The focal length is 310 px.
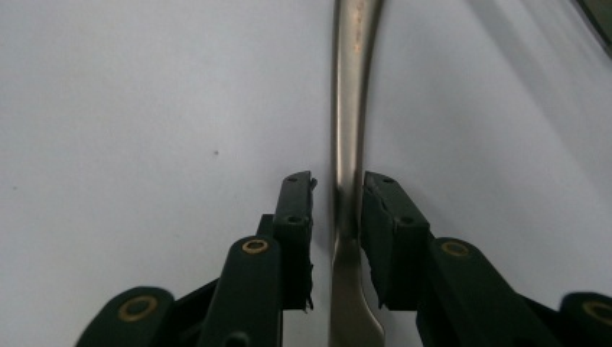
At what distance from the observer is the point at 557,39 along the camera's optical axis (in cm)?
11.4

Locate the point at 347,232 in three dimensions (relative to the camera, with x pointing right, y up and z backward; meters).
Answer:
(0.012, -0.018, -0.094)

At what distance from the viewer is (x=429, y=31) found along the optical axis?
115mm

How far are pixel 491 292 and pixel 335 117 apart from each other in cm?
7.6

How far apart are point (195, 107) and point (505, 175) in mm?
117

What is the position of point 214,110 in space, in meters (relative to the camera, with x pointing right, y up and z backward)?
(-0.034, 0.023, -0.117)

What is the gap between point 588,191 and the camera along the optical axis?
0.11 meters

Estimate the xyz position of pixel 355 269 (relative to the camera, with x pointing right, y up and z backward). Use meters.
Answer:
(0.015, -0.029, -0.094)

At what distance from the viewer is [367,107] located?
0.380 ft

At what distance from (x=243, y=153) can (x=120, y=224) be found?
2.13 inches

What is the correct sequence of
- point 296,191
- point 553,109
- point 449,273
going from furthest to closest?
point 553,109 > point 296,191 > point 449,273

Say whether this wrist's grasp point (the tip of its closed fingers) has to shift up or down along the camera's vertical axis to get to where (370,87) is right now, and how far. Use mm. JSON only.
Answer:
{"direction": "up", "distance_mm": 38}

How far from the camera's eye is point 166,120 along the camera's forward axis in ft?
0.39

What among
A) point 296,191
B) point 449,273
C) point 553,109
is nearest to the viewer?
point 449,273

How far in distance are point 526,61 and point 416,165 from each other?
0.182 feet

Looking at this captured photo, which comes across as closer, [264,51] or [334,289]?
[334,289]

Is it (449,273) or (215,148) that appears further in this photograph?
(215,148)

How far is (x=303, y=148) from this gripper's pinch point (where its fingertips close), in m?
0.02

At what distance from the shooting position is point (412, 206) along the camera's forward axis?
77 mm

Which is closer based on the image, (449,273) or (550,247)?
(449,273)

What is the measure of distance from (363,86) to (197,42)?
64mm

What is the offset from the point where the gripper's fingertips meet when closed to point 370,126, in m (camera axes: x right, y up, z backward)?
(0.015, 0.024, -0.004)

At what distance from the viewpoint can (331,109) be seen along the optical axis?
0.12 meters

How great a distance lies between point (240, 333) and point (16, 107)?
0.13 m

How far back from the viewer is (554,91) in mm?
114

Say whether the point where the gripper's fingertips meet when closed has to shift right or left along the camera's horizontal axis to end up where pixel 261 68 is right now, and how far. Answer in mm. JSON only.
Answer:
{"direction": "left", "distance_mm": 25}

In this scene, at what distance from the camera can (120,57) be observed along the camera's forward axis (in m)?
0.12
